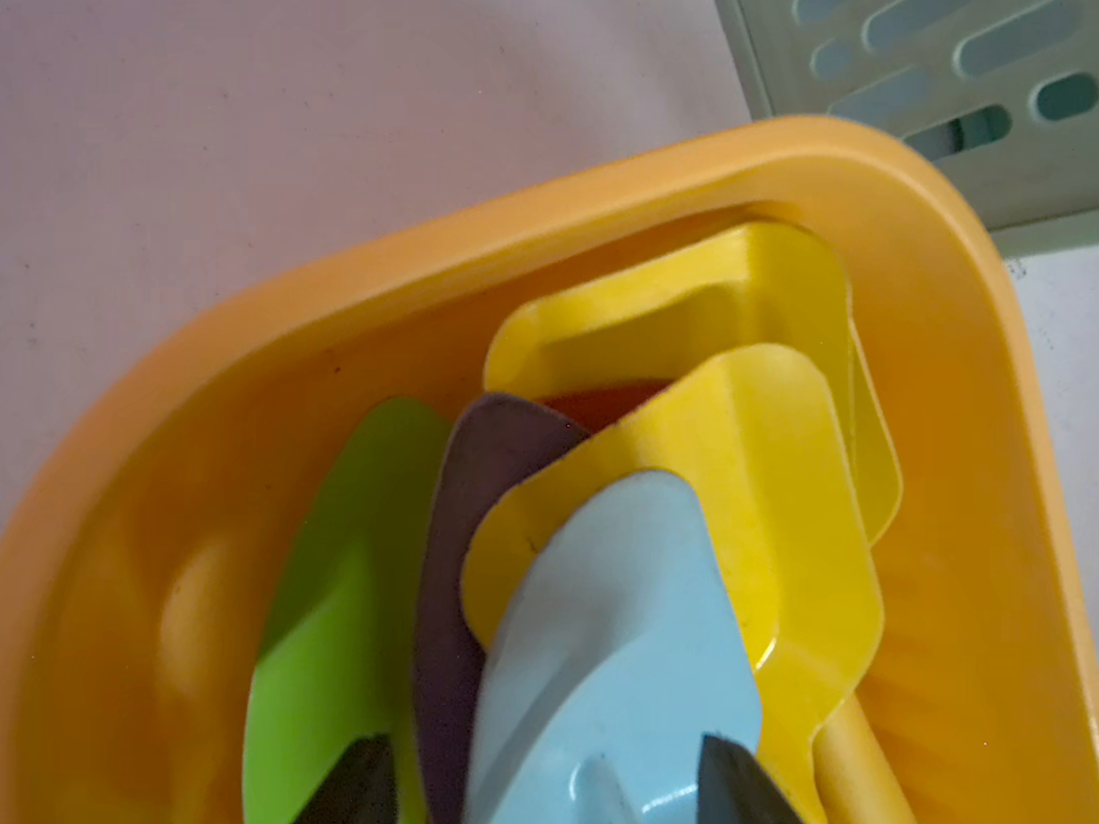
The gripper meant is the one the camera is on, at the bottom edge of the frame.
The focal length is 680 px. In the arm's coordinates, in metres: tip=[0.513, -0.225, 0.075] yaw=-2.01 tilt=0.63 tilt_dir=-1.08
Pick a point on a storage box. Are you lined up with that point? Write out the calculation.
Storage box: at (827, 158)
Spot straight below the gripper: (541, 781)
Offset right in the image ≈ 0.044 m
Offset up in the image ≈ 0.086 m
Image right, in the arm's axes = (cos(yaw), sin(yaw)) = (cos(-2.01), sin(-2.01)) = (-0.425, -0.905)
Image up, in the arm's axes = (-sin(yaw), cos(yaw)) = (0.905, -0.425)
Move = offset right * image right + offset up * image up = 0.044 * (-0.425, -0.905) + 0.086 * (0.905, -0.425) = (0.059, -0.076) m
Goal = tip + move = (0.513, -0.225) + (0.059, -0.076) = (0.572, -0.301) m
Distance to move = sqrt(0.059^2 + (-0.076)^2) = 0.096 m
Lined up (within 0.02 m)? 0.096 >= 0.02, so no
